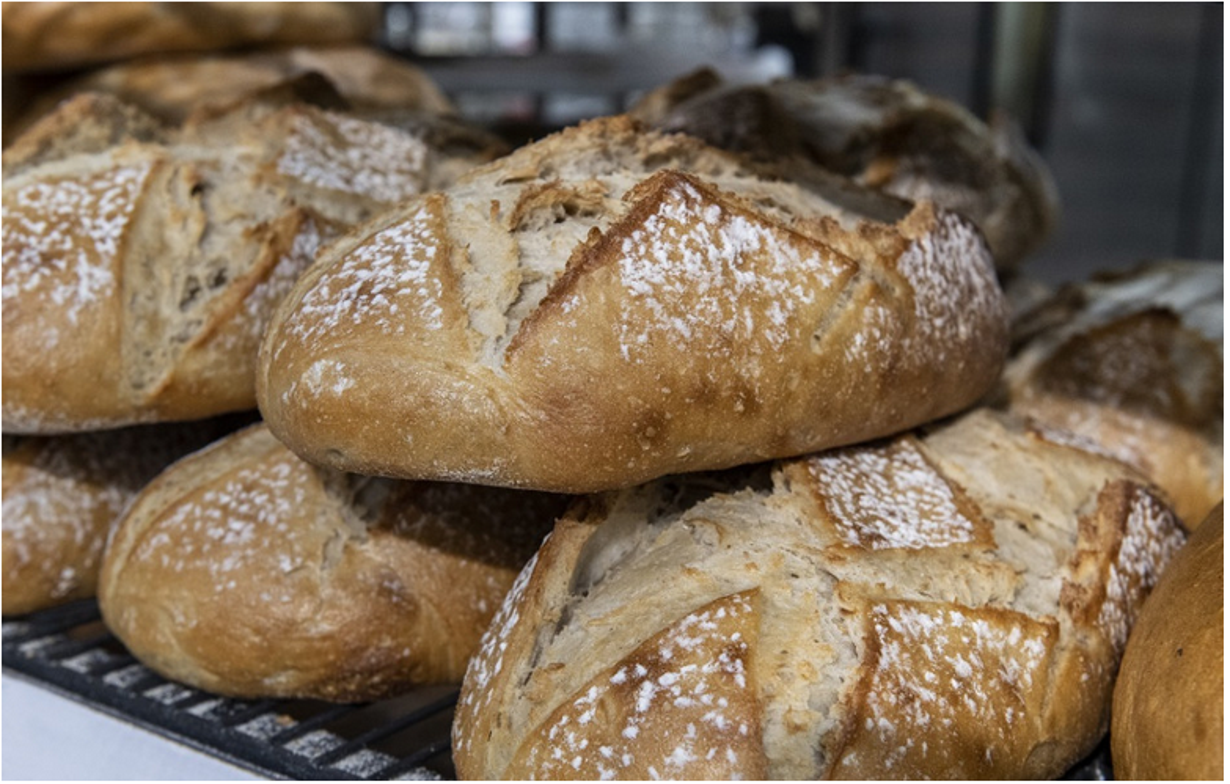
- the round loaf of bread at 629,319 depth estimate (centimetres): 57.9
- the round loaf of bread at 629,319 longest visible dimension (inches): 9.4
